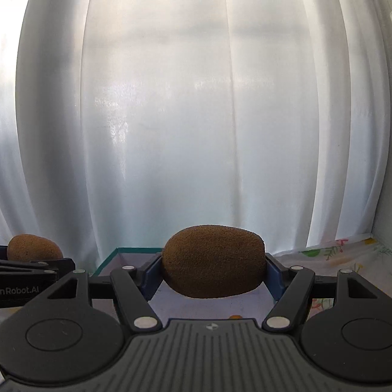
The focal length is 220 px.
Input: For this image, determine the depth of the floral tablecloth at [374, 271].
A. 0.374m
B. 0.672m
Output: A
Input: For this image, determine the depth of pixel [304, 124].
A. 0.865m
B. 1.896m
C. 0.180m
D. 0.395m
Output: D
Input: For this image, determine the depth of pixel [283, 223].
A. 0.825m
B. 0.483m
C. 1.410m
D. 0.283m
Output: B
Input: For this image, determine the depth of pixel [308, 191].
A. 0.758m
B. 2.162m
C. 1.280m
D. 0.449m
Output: D
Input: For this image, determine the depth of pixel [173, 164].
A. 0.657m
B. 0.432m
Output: B
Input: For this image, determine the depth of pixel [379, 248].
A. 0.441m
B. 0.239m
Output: A
